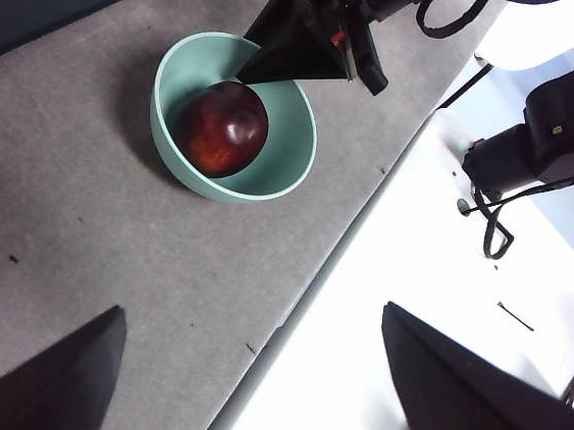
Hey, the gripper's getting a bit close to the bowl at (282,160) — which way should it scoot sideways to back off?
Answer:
Left
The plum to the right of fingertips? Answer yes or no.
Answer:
No
